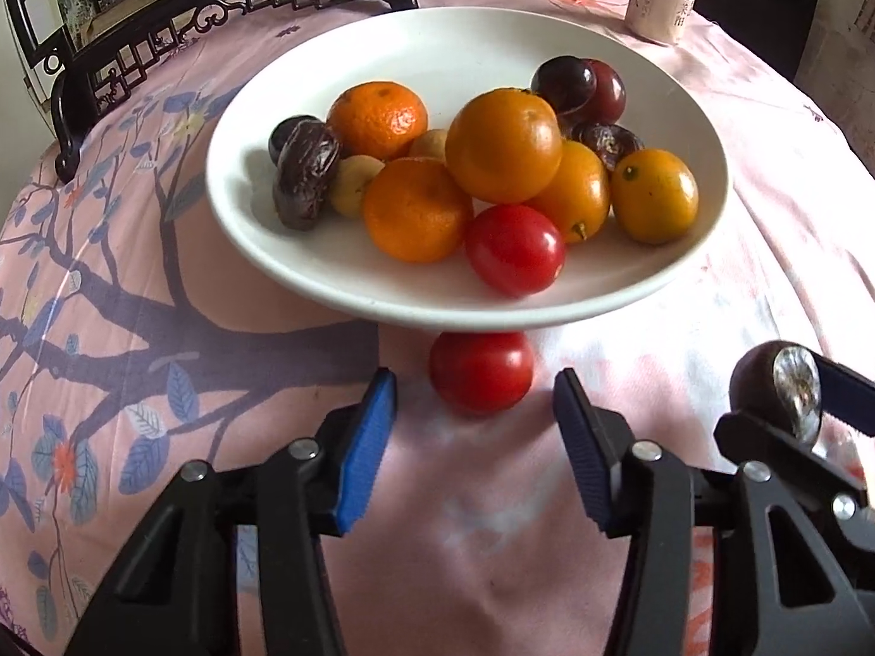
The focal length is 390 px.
To fit around the red tomato, the fingers should spread 2.9 centimetres.
The dark brown round fruit lies at roughly 9.1 centimetres from the camera.
The red tomato has a depth from the camera of 11.7 centimetres.
Weighing the pale drink can against the white bowl for camera distance, the nearer is the white bowl.
